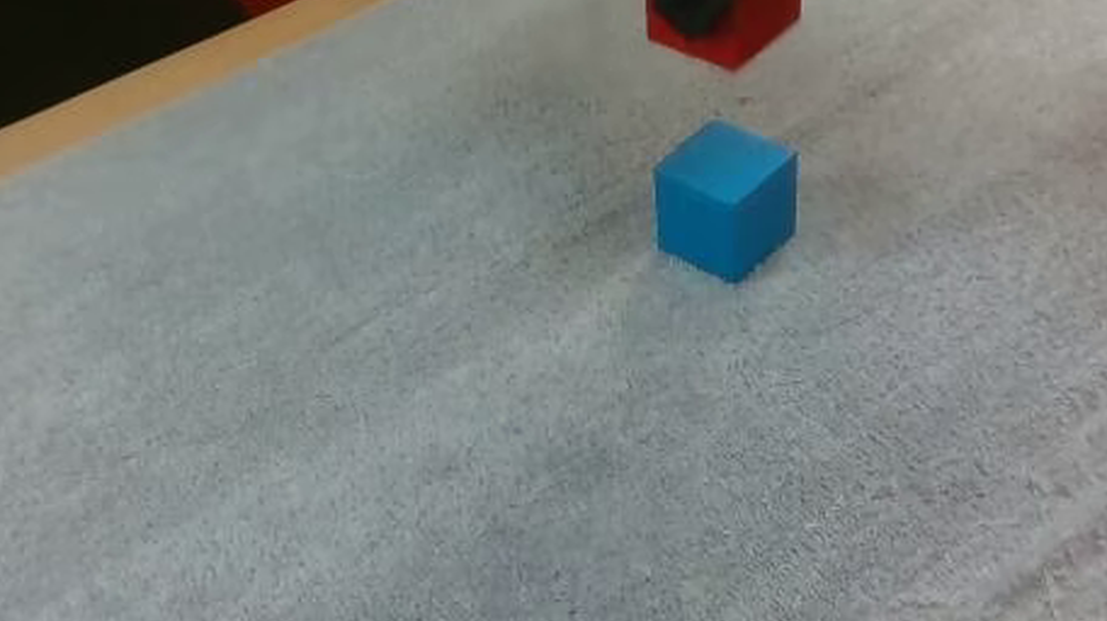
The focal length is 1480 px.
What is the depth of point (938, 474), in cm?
49.8
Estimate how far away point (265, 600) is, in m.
0.491
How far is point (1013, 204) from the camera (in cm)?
59.0
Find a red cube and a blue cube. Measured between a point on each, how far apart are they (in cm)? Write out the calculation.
Red cube: at (765, 3), depth ≈ 47.5 cm
Blue cube: at (727, 197), depth ≈ 54.8 cm
Difference across the image ≈ 5.2 cm
Depth difference = 54.8 - 47.5 = 7.3 cm
Distance = sqrt(difference across the image^2 + depth difference^2) = sqrt(5.2^2 + 7.3^2) = 9.0 cm
